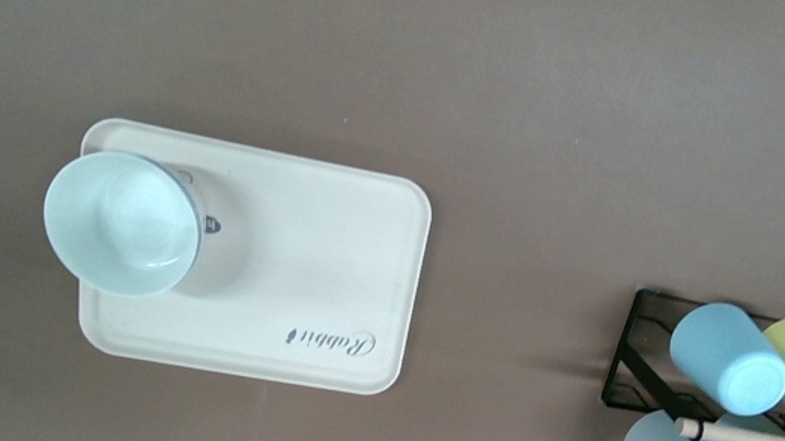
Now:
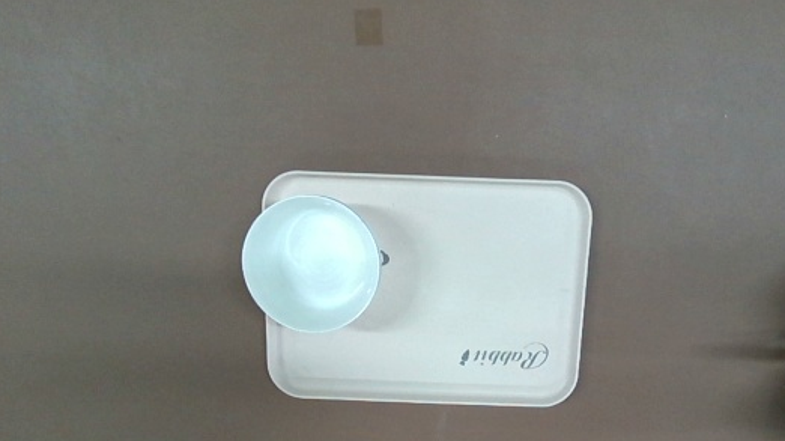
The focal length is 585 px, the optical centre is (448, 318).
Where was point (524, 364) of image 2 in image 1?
[350, 351]
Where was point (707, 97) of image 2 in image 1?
[561, 118]
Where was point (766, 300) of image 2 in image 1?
[588, 322]
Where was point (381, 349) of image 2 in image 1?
[204, 317]
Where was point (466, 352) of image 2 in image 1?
[293, 331]
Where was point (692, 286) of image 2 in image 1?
[522, 300]
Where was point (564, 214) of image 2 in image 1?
[405, 211]
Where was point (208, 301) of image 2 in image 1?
[16, 241]
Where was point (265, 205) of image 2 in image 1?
[84, 150]
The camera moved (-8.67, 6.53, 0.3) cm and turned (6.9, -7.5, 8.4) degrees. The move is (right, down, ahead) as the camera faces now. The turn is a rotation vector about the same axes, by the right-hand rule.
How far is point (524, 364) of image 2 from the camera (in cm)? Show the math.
Match in image 1: (350, 351)
Lens distortion: small
With the camera's turn undone = (350, 351) rotated by (-6.9, 7.5, -8.4) degrees = (437, 430)
Parallax in x = 437 - 524 = -87 px
Pixels from centre = 437 - 448 = -11 px
Depth = (focal length * move right - pixels from centre * move ahead) / parallax = (585 * (-8.67) - (-11) * 0.3) / (-87) = (-5071.95 - (-3.3)) / (-87) = -5068.65 / (-87) = 58.3 cm
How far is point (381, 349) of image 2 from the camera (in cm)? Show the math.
Match in image 1: (204, 317)
Lens distortion: small
With the camera's turn undone = (204, 317) rotated by (-6.9, 7.5, -8.4) degrees = (295, 415)
Parallax in x = 295 - 381 = -86 px
Pixels from centre = 295 - 448 = -153 px
Depth = (focal length * move right - pixels from centre * move ahead) / parallax = (585 * (-8.67) - (-153) * 0.3) / (-86) = (-5071.95 - (-45.9)) / (-86) = -5026.05 / (-86) = 58.4 cm
